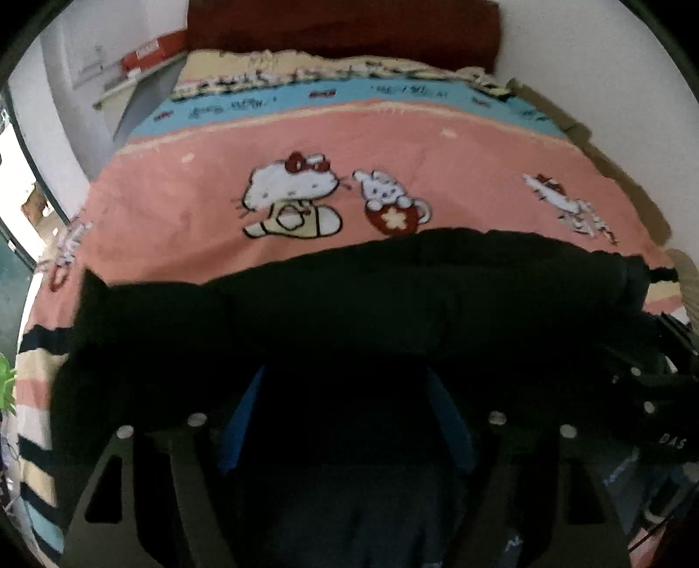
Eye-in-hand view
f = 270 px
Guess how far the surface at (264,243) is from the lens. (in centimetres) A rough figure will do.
That's 29 centimetres.
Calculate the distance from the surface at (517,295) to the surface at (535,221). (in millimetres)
Somewhere around 374 millimetres.
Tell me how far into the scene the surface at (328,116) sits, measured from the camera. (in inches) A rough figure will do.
About 19 inches from the camera.
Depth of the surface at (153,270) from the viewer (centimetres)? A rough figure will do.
That's 25 centimetres.
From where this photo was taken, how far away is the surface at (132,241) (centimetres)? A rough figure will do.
Its depth is about 28 centimetres.
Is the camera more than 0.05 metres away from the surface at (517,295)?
Yes.
